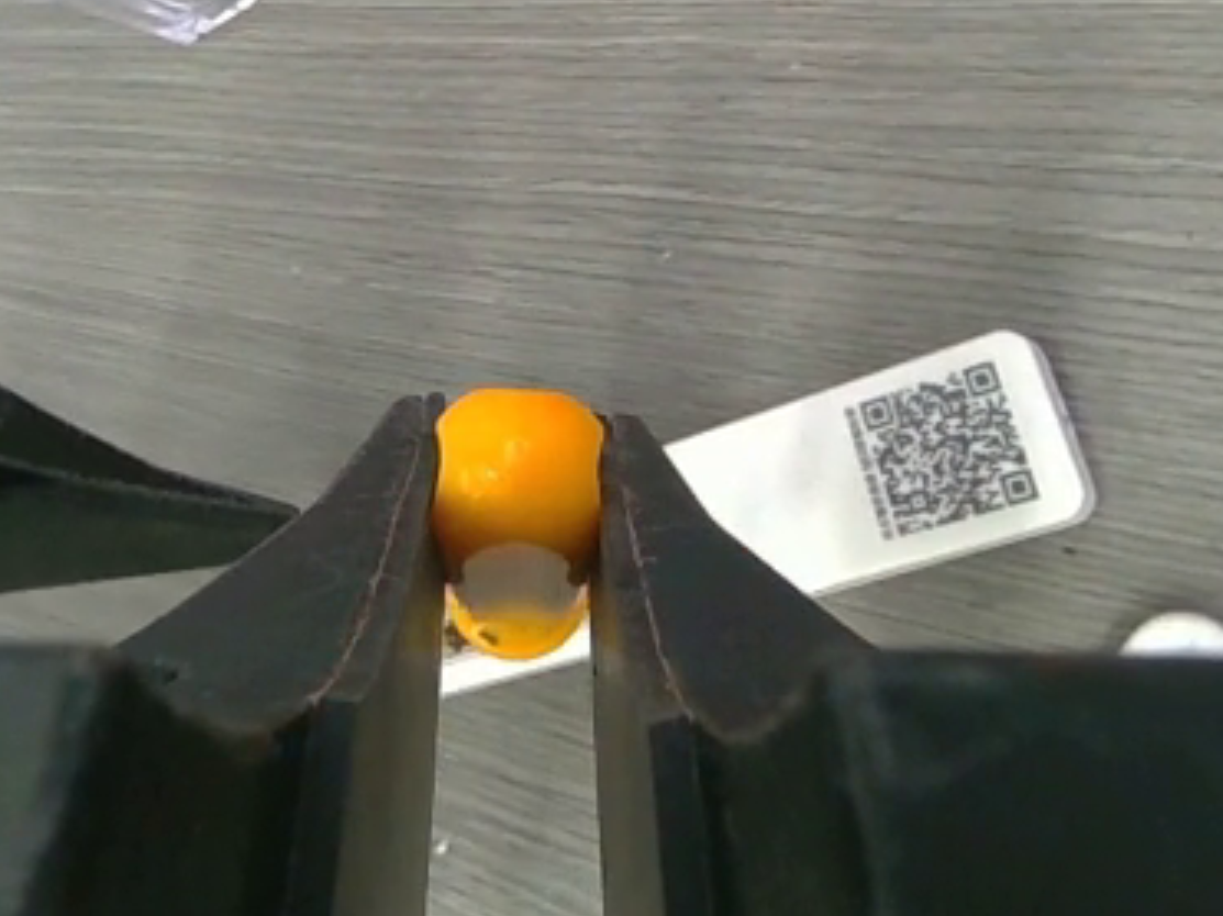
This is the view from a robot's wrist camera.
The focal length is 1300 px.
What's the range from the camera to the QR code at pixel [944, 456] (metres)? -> It's roughly 0.228 metres from the lens.
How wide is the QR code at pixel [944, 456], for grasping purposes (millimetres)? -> I'd say 28 millimetres.
